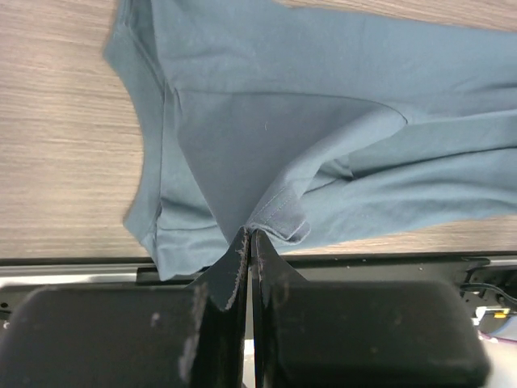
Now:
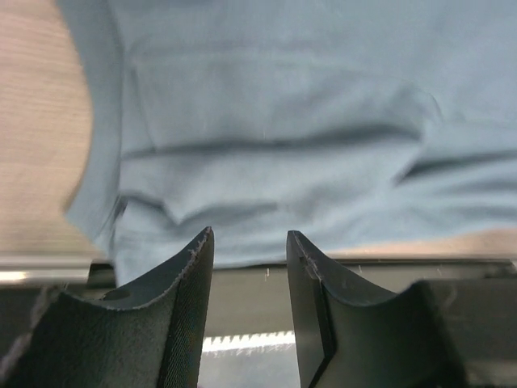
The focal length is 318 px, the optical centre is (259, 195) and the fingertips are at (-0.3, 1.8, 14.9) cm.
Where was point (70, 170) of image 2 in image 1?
[129, 190]
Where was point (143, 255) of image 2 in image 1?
[176, 246]
